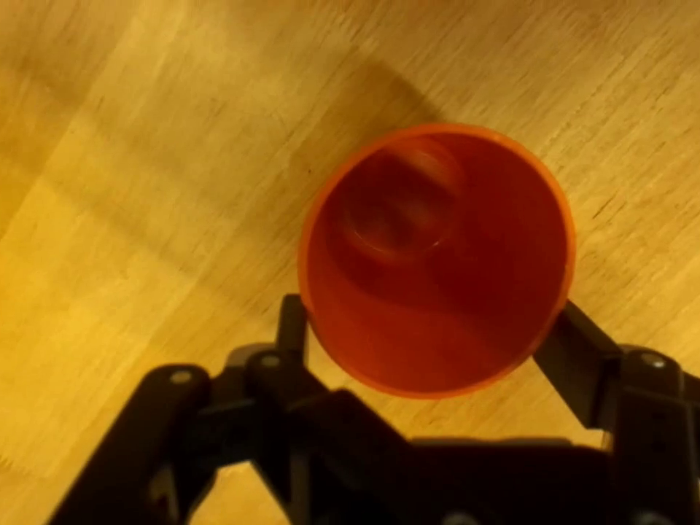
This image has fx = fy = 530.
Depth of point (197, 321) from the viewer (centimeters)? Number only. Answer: 24.2
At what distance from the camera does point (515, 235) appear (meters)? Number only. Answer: 0.180
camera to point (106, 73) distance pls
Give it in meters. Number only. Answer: 0.202
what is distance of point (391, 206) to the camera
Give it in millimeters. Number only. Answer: 221
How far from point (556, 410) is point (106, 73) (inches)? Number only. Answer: 9.8
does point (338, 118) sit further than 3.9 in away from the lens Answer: yes
